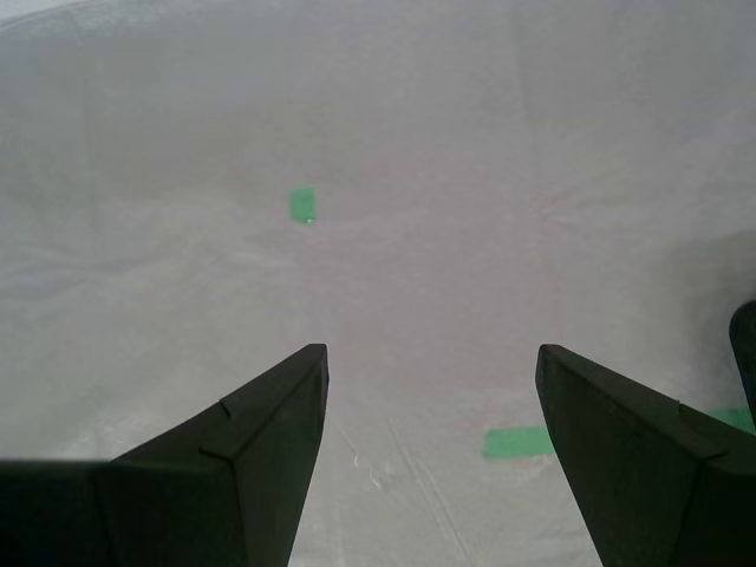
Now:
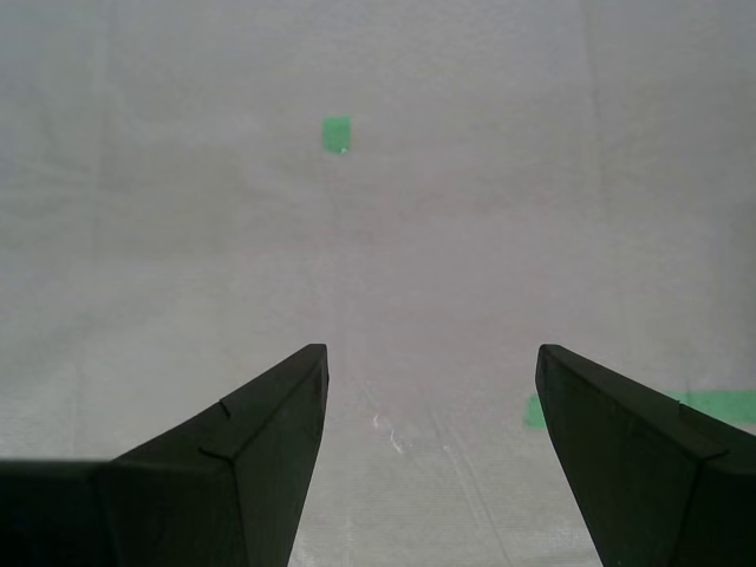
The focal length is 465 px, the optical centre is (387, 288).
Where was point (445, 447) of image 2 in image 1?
[417, 480]
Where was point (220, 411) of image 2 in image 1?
on the gripper
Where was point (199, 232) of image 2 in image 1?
[187, 303]
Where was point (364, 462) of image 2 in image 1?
[349, 498]
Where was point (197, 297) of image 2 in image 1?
[192, 362]
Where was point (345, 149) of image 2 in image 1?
[311, 219]
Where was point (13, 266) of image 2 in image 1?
[26, 345]
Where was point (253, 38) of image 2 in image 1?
[219, 116]
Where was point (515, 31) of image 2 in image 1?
[459, 94]
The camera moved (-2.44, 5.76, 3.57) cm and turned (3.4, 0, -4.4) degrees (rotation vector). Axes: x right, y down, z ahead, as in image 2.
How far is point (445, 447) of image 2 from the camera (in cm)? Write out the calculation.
In image 1: (417, 480)
Lens distortion: small
With the camera's turn undone = (417, 480) rotated by (-3.4, 0, 4.4) degrees = (402, 515)
Parallax in y = 515 - 447 = 68 px
Pixels from centre = 515 - 288 = 227 px
Depth = (focal length × move down - pixels from centre × move ahead) / parallax = (465 × 5.76 - 227 × 3.57) / 68 = (2678.4 - 810.39) / 68 = 1868.01 / 68 = 27.5 cm
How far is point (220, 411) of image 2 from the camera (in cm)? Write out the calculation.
In image 1: it moves with the camera, so can't triangulate
Estimated depth ≈ 7.0 cm
